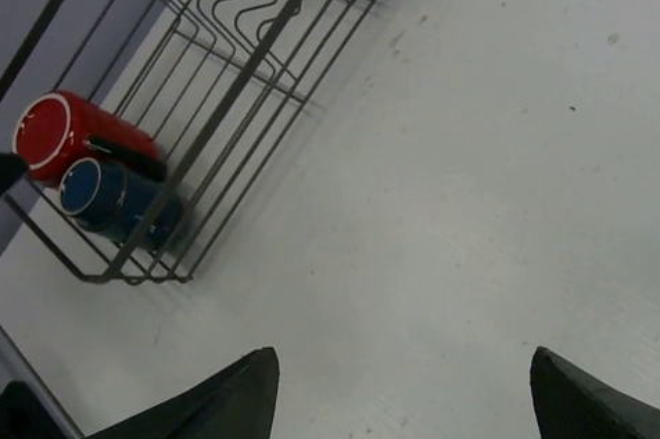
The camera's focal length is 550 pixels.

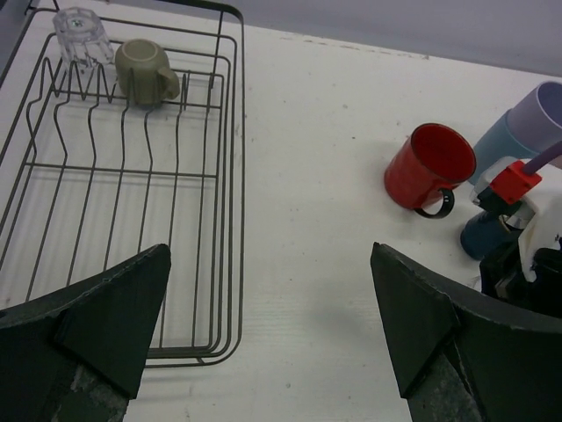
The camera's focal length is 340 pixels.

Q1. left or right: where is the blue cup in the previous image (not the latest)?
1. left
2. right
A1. 1.

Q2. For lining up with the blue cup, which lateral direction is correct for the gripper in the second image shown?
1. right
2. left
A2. 1.

